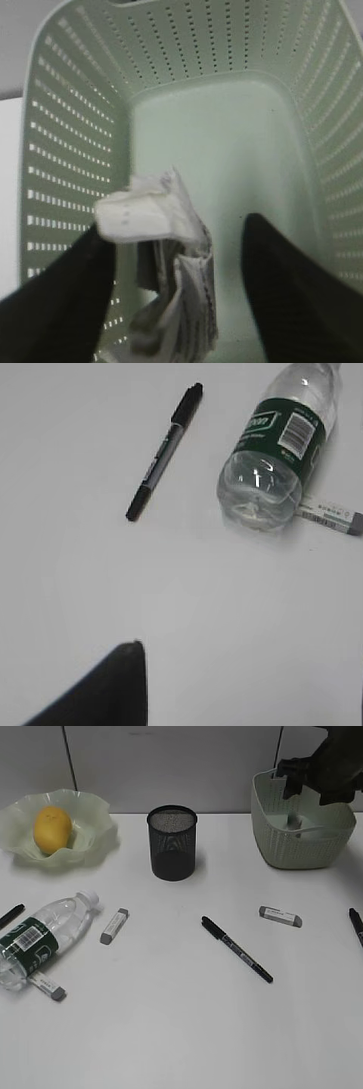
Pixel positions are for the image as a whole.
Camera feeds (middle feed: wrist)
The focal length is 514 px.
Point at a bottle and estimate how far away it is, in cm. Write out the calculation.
Location: (281, 455)
Opposite edges: (248, 420), (321, 451)
Apparent span = sqrt((321 - 248)^2 + (451 - 420)^2) = 79 px
Actual span ≈ 5.7 cm
Distance from the camera = focal length * actual span / apparent span = 514 * 5.7 / 79 = 37.1 cm
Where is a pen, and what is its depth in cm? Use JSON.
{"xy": [165, 449], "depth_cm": 40.6}
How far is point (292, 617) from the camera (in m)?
0.35
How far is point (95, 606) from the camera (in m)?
0.35
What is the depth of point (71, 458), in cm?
40.9
